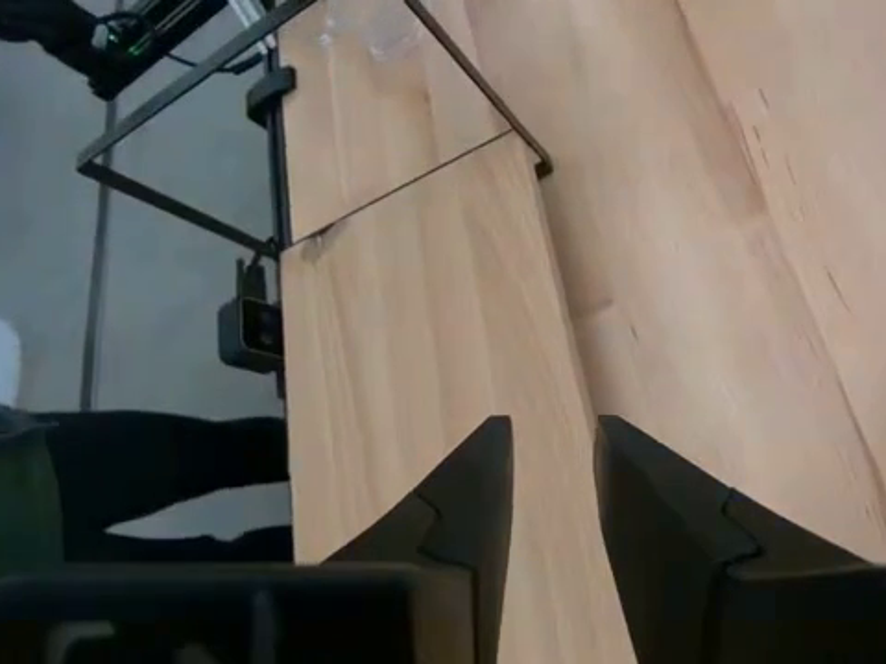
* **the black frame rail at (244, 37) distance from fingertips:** 26.0 cm
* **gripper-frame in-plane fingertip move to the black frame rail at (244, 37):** left 13.0 cm and up 8.8 cm
